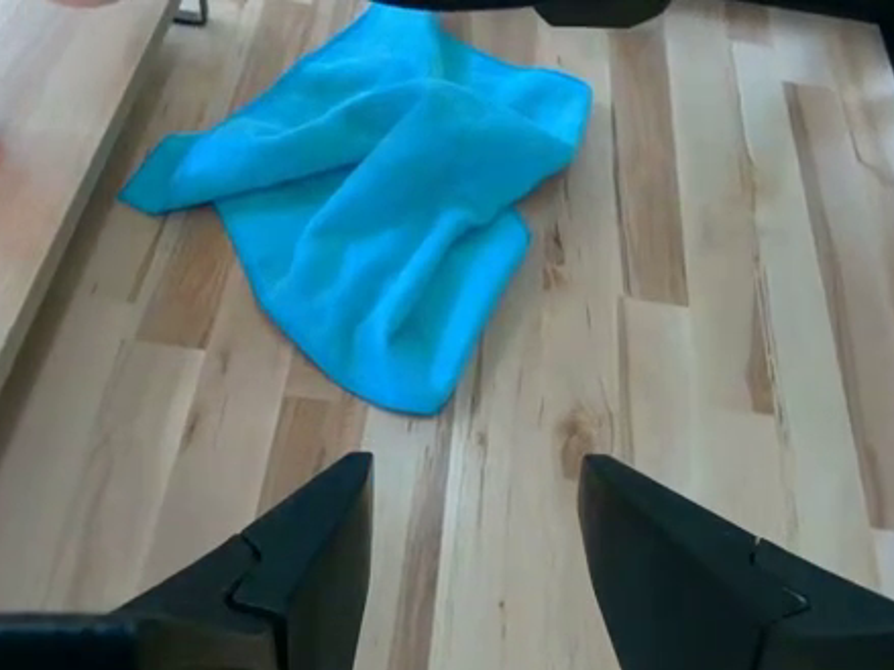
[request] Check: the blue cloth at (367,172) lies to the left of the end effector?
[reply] Yes
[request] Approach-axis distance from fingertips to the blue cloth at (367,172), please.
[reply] About 0.290 m
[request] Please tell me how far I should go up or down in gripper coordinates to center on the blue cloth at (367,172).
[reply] Up: 0.035 m
